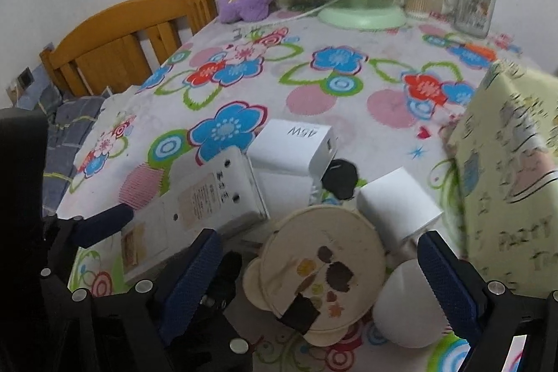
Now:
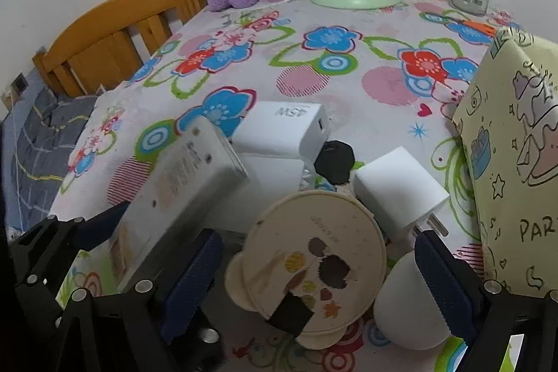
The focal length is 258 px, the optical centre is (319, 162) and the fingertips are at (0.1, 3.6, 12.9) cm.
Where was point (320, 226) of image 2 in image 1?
[328, 236]
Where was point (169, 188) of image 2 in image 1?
[193, 209]
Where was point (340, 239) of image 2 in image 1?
[345, 248]
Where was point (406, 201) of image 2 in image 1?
[404, 216]
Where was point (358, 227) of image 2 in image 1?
[361, 237]
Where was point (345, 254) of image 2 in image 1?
[349, 261]
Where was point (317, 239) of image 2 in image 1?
[325, 247]
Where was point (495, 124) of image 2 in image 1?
[484, 148]
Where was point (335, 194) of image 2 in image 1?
[341, 208]
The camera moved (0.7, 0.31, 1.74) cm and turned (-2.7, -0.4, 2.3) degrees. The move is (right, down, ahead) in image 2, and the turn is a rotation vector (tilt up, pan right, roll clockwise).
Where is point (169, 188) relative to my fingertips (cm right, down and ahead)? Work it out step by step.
In image 1: (193, 209)
Lens distortion: too large to triangulate
Estimated depth ≈ 11.3 cm
Right of the camera ≈ -7.5 cm
Down from the camera ≈ 1.3 cm
Offset = (right, down, depth) − fingertips = (-7.5, 1.3, 11.3) − (0.1, 3.6, 12.9) = (-7.6, -2.3, -1.6) cm
Would the fingertips close on that exact spot? no
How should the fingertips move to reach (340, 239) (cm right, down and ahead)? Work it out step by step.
In image 1: (345, 248)
Lens distortion: small
With the camera's turn undone = (345, 248) rotated by (2.7, 0.4, -2.3) degrees = (350, 234)
Parallax in x = 350 − 340 = 10 px
Pixels from centre = 350 − 319 = 31 px
Depth = (focal length × move right − pixels from centre × move ahead) ÷ parallax = (258 × 0.7 − 31 × 1.74) ÷ 10 = (180.6 − 53.94) ÷ 10 = 126.66 ÷ 10 = 12.7 cm
Right of the camera = (x − centre x) × depth ÷ focal length = (340 − 319) × 12.7 ÷ 258 = 1.0 cm
Down from the camera = (y − centre y) × depth ÷ focal length = (239 − 162) × 12.7 ÷ 258 = 3.8 cm
Offset = (right, down, depth) − fingertips = (1.0, 3.8, 12.7) − (0.1, 3.6, 12.9) = (0.9, 0.2, -0.2) cm
Would the fingertips close on that exact spot? yes
